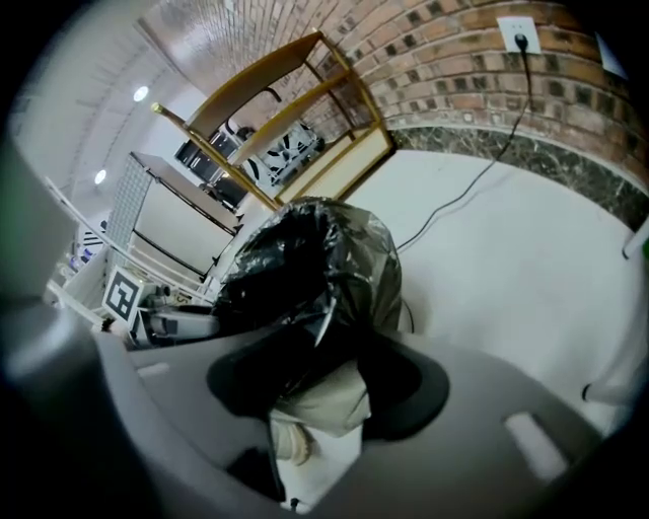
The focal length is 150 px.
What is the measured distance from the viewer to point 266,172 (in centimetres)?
124.2

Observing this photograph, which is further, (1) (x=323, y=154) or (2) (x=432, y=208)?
(1) (x=323, y=154)

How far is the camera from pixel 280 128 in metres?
0.573

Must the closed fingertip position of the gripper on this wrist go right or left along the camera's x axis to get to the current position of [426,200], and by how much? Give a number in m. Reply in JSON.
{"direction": "right", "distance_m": 0.332}

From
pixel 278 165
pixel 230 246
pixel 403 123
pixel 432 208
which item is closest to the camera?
pixel 432 208

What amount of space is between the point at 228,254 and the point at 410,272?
1.924 m

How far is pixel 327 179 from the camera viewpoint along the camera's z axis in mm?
618

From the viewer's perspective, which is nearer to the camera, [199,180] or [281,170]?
[281,170]

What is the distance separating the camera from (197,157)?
3.269 metres

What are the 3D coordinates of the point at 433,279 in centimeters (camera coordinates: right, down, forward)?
(24.8, 6.3, 31.0)

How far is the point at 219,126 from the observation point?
51.8cm

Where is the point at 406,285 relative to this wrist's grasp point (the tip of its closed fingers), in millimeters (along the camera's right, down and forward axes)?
(201, 28, 238)

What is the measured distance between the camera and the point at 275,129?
51.0cm

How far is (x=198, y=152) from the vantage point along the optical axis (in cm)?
321.5

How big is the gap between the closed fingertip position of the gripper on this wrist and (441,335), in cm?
29.5

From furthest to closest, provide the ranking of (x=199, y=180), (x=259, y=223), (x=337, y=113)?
(x=199, y=180) > (x=259, y=223) > (x=337, y=113)

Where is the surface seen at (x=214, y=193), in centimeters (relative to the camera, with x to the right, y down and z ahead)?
(-329.6, -174.3, 372.9)

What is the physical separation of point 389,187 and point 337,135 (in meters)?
0.827

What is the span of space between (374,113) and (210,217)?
207.2 cm

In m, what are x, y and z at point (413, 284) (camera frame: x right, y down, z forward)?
(0.208, 0.077, 0.335)

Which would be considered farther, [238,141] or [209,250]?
[238,141]

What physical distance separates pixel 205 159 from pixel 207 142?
4.936 metres

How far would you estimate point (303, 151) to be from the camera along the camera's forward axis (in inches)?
50.79

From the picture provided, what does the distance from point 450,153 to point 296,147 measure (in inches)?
49.54

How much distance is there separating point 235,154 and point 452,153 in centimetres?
83.2

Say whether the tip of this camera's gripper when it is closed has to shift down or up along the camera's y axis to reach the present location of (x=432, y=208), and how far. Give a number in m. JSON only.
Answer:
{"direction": "up", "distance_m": 0.188}

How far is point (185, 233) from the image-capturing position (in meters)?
1.612
